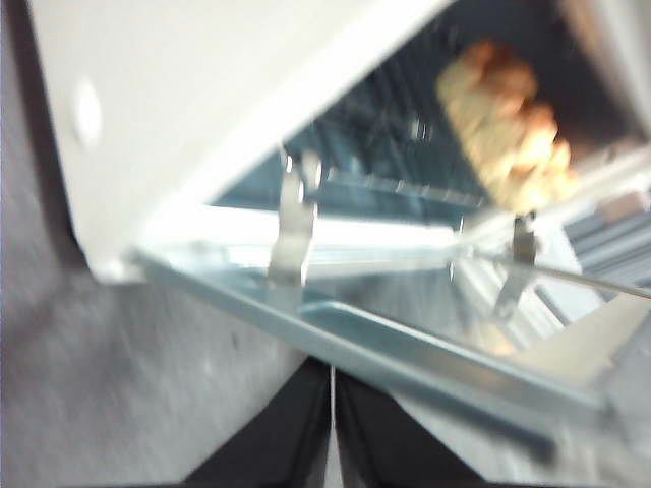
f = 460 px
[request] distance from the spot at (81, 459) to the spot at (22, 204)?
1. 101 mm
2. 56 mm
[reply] 1
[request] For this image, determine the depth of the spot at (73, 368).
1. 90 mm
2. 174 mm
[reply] 2
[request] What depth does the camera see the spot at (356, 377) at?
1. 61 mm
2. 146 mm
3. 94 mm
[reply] 3
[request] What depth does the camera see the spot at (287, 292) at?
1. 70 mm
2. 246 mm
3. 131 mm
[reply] 3
